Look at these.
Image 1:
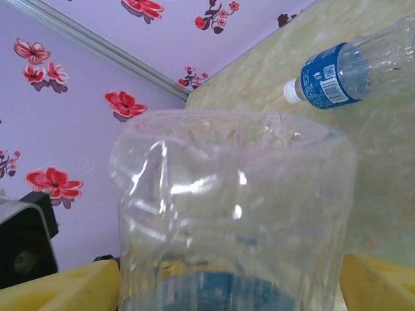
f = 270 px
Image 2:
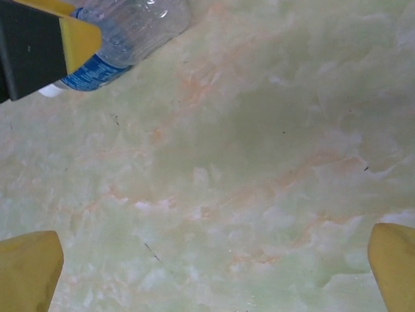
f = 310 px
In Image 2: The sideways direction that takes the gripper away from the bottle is right.
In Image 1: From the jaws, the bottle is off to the right as seen in the photo.
